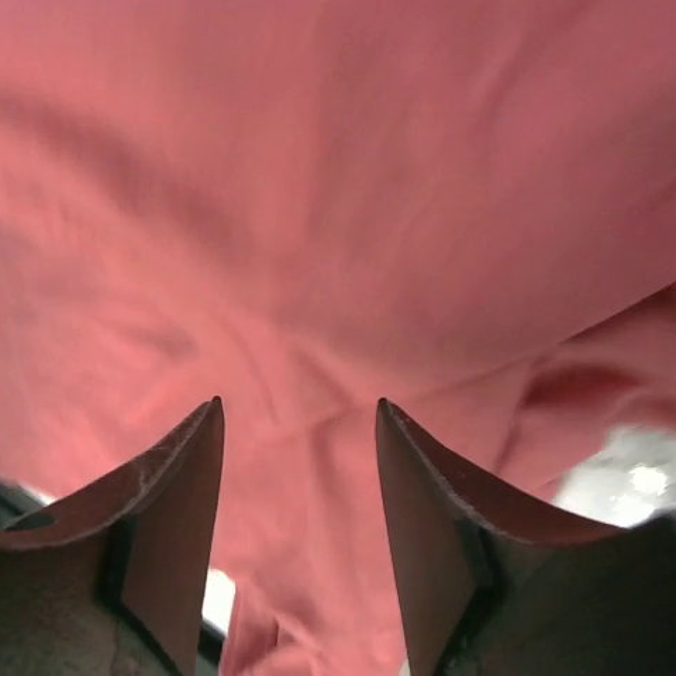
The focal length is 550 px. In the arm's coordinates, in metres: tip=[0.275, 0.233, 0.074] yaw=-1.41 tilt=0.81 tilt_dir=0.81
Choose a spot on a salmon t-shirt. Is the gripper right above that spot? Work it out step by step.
Salmon t-shirt: pixel (472, 211)
Spot straight below the gripper: (372, 372)
Error right in the image ≈ 0.030 m
Error up in the image ≈ 0.053 m
Image right, in the arm's axes = (cos(yaw), sin(yaw)) = (cos(-1.41), sin(-1.41)) = (0.160, -0.987)
Image up, in the arm's axes = (-sin(yaw), cos(yaw)) = (0.987, 0.160)
Move = error right * image right + error up * image up = 0.030 * (0.160, -0.987) + 0.053 * (0.987, 0.160) = (0.057, -0.021) m
New position = tip + move = (0.275, 0.233) + (0.057, -0.021) = (0.332, 0.212) m
Distance to move = sqrt(0.057^2 + (-0.021)^2) = 0.061 m
Lined up (within 0.02 m)? 0.061 >= 0.02, so no
